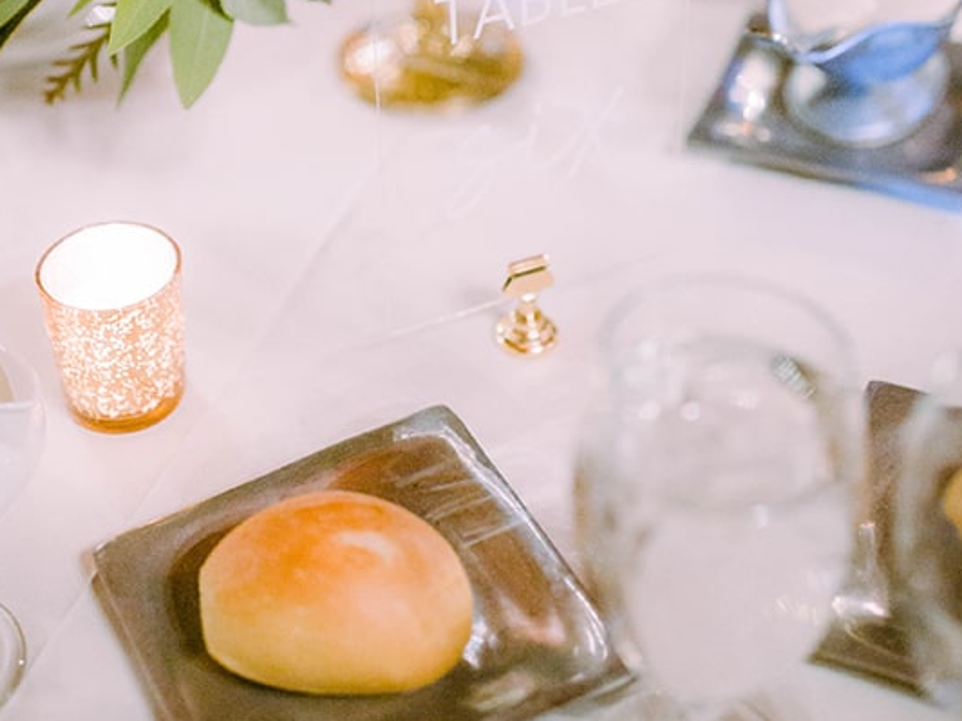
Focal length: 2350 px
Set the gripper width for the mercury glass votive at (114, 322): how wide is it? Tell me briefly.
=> 5.0 cm or so.
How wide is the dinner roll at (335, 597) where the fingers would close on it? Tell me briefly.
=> 8.5 cm wide.
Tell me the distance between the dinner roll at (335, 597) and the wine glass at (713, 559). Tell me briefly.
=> Roughly 13.2 cm in a straight line.
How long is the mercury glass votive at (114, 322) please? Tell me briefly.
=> 7.6 cm.
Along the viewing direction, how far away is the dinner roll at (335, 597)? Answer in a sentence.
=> It's roughly 72.8 cm from the lens.
